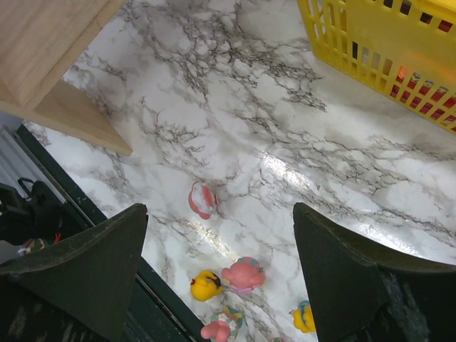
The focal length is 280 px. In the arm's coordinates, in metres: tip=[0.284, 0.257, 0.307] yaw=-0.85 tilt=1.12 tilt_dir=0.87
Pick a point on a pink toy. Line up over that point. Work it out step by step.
Pink toy: at (244, 276)
Going straight down, the gripper lands at: (284, 227)
Gap right in the image ~ -0.050 m
Gap up in the image ~ -0.065 m
Image right, in the arm's axes = (cos(yaw), sin(yaw)) = (cos(-0.85), sin(-0.85)) = (0.660, -0.751)
Image up, in the arm's axes = (-sin(yaw), cos(yaw)) = (0.751, 0.660)
Move = gap right * image right + gap up * image up = -0.050 * (0.660, -0.751) + (-0.065) * (0.751, 0.660) = (-0.082, -0.005) m
Target = tip + move = (0.284, 0.257) + (-0.082, -0.005) = (0.202, 0.252) m
Length of the move = sqrt((-0.082)**2 + (-0.005)**2) = 0.082 m
Already lined up (within 0.02 m)? 0.082 >= 0.02, so no
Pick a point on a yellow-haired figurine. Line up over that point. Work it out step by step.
Yellow-haired figurine: at (206, 286)
Going straight down, the gripper lands at: (284, 227)
Gap right in the image ~ -0.105 m
Gap up in the image ~ -0.082 m
Image right, in the arm's axes = (cos(yaw), sin(yaw)) = (cos(-0.85), sin(-0.85)) = (0.660, -0.751)
Image up, in the arm's axes = (-sin(yaw), cos(yaw)) = (0.751, 0.660)
Move = gap right * image right + gap up * image up = -0.105 * (0.660, -0.751) + (-0.082) * (0.751, 0.660) = (-0.131, 0.025) m
Target = tip + move = (0.284, 0.257) + (-0.131, 0.025) = (0.153, 0.282) m
Length of the move = sqrt((-0.131)**2 + 0.025**2) = 0.133 m
Already lined up (within 0.02 m)? 0.133 >= 0.02, so no
